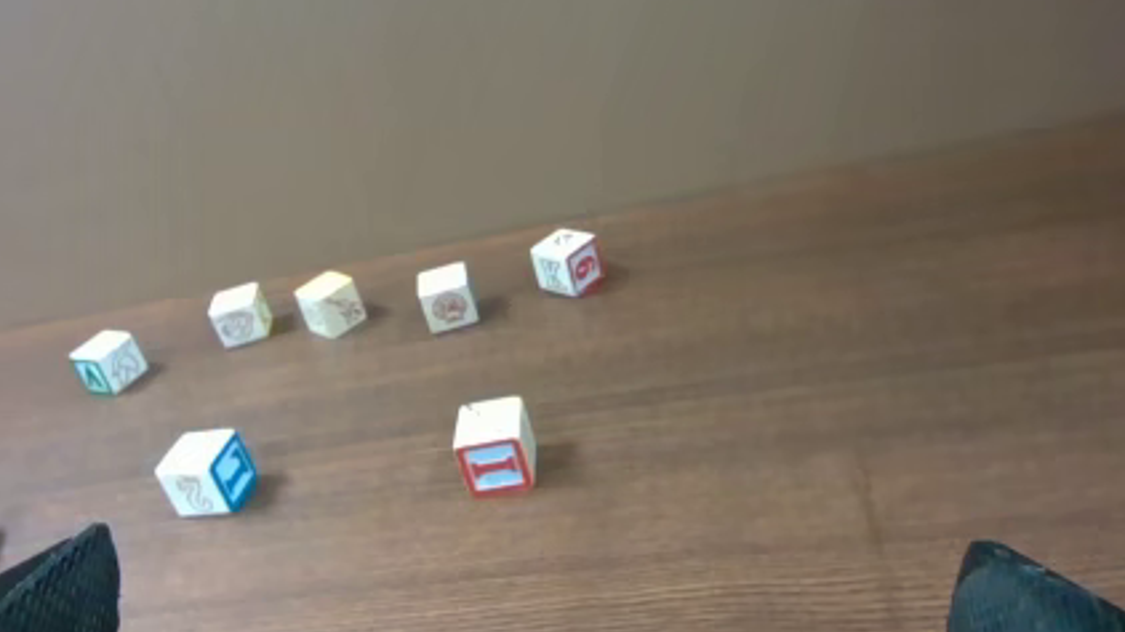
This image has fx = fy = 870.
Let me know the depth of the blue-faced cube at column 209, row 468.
Around 40.8 centimeters
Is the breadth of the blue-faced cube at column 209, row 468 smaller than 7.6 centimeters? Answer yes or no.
Yes
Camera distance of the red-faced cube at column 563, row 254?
Around 52.0 centimeters
